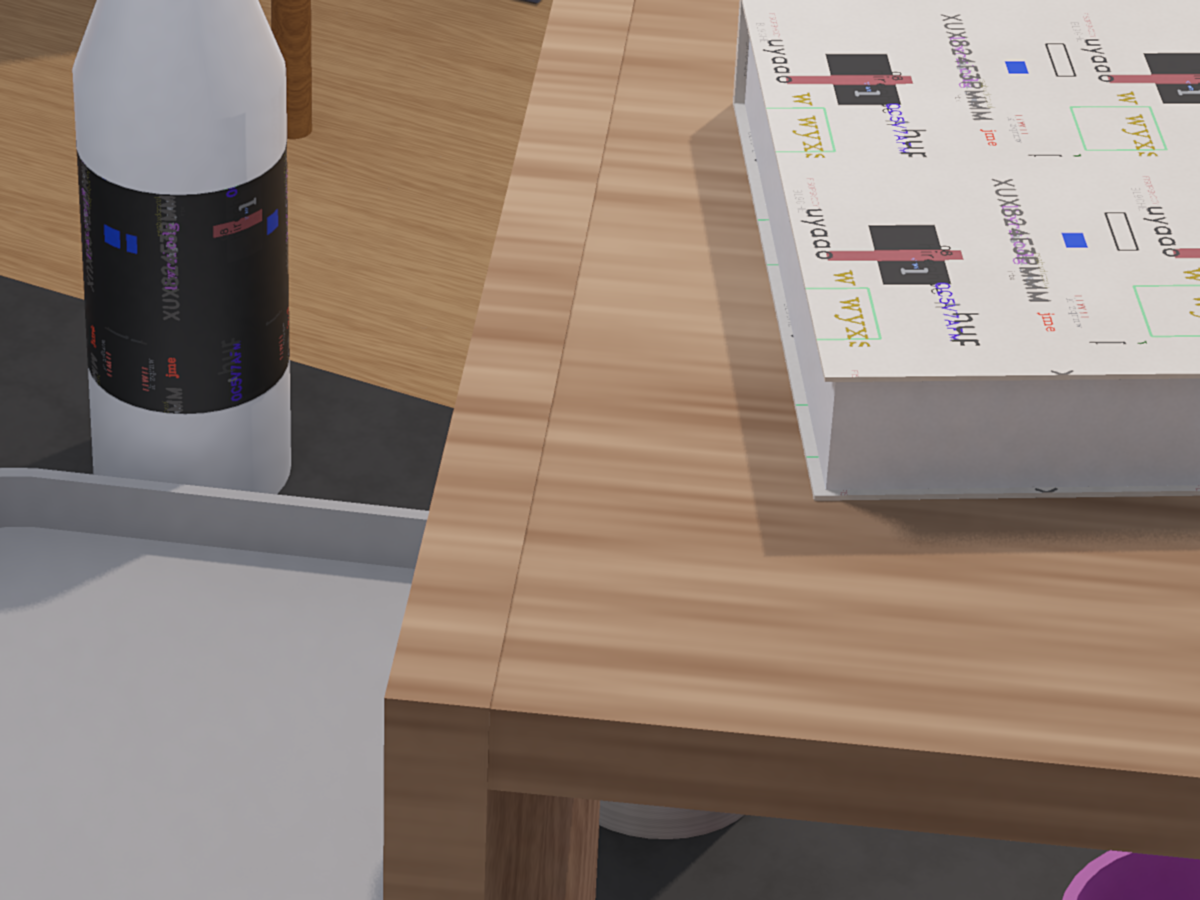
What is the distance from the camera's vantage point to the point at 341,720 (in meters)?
1.01

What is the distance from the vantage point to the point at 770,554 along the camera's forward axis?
22.88 inches

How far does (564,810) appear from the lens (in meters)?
0.74

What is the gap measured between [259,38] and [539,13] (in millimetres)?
1735

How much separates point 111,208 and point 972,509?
19.16 inches

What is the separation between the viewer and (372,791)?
3.241 feet

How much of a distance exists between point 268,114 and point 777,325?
0.41m

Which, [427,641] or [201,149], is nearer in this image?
[427,641]

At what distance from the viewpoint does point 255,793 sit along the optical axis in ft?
3.23

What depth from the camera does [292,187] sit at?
2.52m

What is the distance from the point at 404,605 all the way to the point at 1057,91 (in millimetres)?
436

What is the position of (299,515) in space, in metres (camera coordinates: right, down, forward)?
(-0.088, 0.019, 1.064)

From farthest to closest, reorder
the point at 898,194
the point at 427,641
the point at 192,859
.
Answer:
the point at 192,859 → the point at 898,194 → the point at 427,641

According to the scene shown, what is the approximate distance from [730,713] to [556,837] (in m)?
0.18

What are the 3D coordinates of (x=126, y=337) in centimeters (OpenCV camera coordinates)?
(-13.7, -3.3, 105.4)

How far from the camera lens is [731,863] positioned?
0.97 meters

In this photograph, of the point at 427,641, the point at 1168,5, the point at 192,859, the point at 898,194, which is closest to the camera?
the point at 427,641

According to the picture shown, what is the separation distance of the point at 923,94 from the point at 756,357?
0.06m

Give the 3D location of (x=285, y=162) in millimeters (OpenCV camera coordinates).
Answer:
(-90, -83, 1047)

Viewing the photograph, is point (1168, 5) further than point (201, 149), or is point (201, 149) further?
point (201, 149)

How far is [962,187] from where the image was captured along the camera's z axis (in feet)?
2.06

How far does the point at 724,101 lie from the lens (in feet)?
2.29
